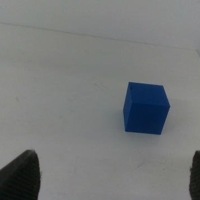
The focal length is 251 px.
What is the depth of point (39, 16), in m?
0.599
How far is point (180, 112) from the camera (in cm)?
41.4
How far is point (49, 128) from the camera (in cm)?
34.3
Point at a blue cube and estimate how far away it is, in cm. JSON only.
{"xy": [146, 108], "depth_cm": 33.0}
